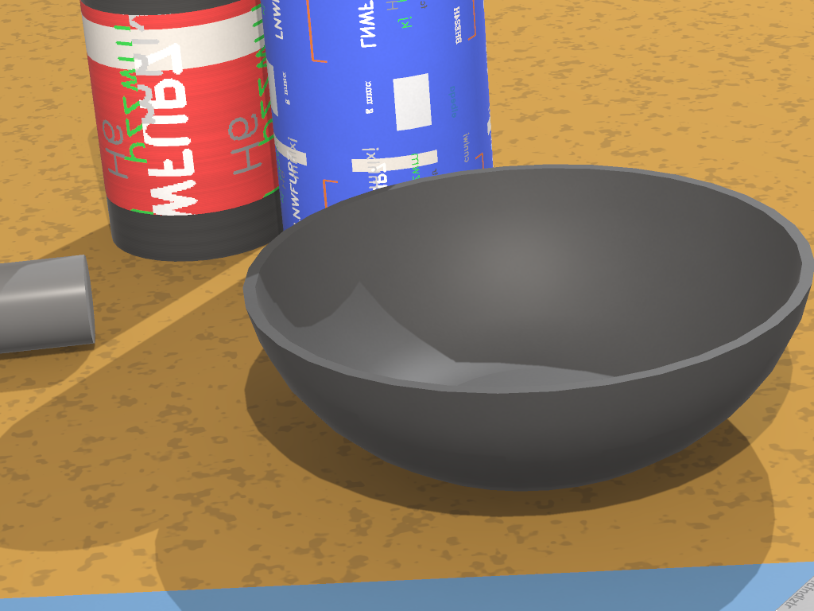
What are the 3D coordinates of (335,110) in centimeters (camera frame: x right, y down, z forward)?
(-2.0, -5.4, 60.8)

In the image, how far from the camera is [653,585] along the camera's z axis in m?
0.478

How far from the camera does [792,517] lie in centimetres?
50.1

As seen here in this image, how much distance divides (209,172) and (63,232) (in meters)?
0.065

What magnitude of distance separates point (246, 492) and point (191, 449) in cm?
2.8

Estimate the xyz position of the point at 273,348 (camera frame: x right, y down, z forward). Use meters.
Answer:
(-0.031, 0.010, 0.505)

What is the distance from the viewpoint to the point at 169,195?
2.150 feet

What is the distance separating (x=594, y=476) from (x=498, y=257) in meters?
0.107

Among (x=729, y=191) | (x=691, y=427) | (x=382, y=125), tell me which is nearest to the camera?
(x=691, y=427)

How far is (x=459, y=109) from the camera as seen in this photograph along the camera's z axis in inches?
24.24

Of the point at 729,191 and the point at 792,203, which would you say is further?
the point at 792,203

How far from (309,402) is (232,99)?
16.6 cm

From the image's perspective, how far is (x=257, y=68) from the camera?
652 mm

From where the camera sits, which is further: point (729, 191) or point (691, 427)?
point (729, 191)

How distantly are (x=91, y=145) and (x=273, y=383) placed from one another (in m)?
0.211

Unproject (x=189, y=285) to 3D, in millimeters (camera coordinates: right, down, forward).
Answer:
(-64, -6, 647)

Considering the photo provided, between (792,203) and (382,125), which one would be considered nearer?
(382,125)

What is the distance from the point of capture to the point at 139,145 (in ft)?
2.137

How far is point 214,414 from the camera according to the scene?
1.867 ft

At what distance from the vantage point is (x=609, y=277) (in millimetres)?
584

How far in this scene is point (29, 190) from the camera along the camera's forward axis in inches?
28.69

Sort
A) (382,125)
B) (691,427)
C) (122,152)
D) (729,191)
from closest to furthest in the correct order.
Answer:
(691,427)
(729,191)
(382,125)
(122,152)

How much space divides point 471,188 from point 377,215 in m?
0.028
